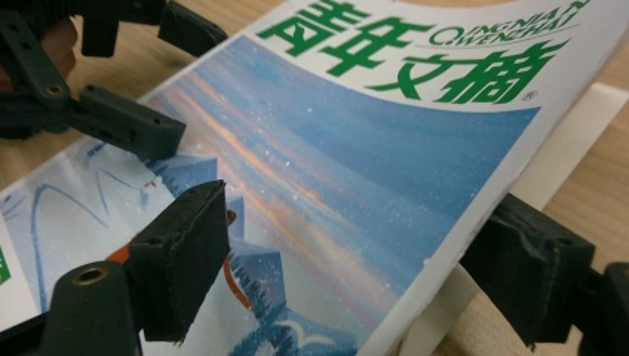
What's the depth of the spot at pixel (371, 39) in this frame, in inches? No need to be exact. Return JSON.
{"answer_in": 7}

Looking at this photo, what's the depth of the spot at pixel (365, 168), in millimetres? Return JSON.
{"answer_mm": 110}

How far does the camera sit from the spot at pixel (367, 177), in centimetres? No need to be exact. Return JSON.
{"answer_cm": 11}

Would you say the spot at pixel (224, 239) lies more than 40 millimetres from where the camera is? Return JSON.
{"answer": true}

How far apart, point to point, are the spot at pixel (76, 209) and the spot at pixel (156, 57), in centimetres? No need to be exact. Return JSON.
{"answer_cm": 13}

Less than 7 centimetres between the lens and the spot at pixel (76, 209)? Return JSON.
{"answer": false}

